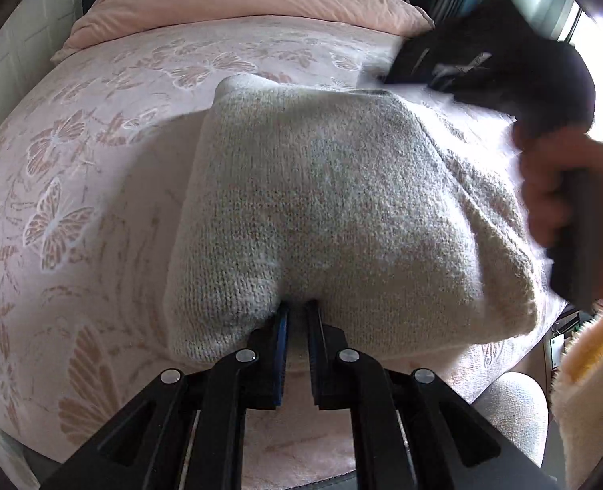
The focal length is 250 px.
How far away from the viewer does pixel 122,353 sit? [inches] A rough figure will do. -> 5
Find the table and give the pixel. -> Can't see any table.
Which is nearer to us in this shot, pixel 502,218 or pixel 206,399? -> pixel 206,399
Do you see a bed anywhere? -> Yes.
